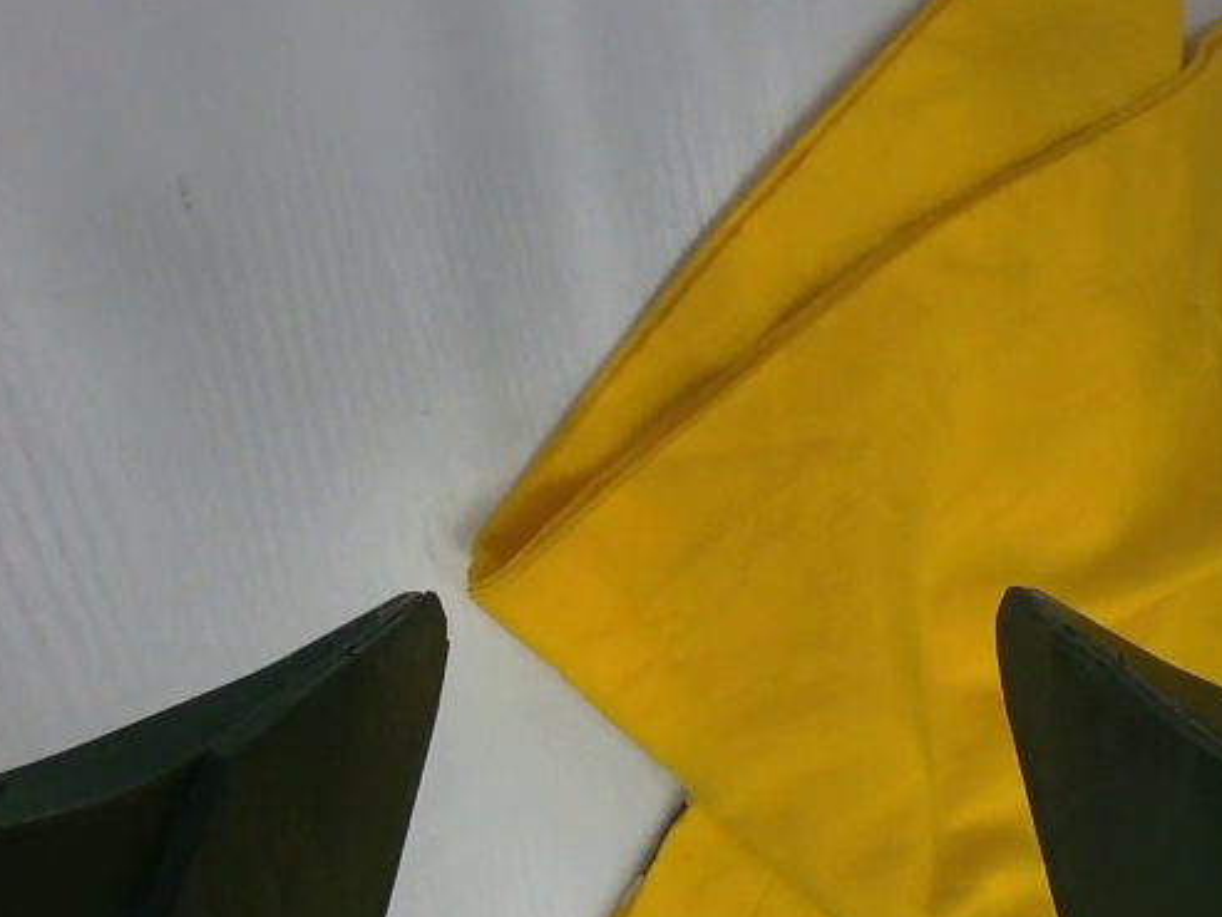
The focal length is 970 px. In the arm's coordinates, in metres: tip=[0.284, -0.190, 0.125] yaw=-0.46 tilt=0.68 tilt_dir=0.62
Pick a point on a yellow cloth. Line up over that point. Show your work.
Yellow cloth: pixel (999, 344)
Where the gripper would land: (572, 454)
Error right in the picture ≈ 0.124 m
Error up in the picture ≈ 0.021 m
Picture right, in the arm's axes = (cos(yaw), sin(yaw)) = (cos(-0.46), sin(-0.46)) = (0.896, -0.444)
Picture up, in the arm's axes = (-sin(yaw), cos(yaw)) = (0.444, 0.896)
Move = error right * picture right + error up * picture up = 0.124 * (0.896, -0.444) + 0.021 * (0.444, 0.896) = (0.120, -0.036) m
Target = tip + move = (0.284, -0.190) + (0.120, -0.036) = (0.404, -0.226) m
Length of the move = sqrt(0.120^2 + (-0.036)^2) = 0.125 m
Lined up before the move (within 0.02 m)? 0.125 >= 0.02, so no
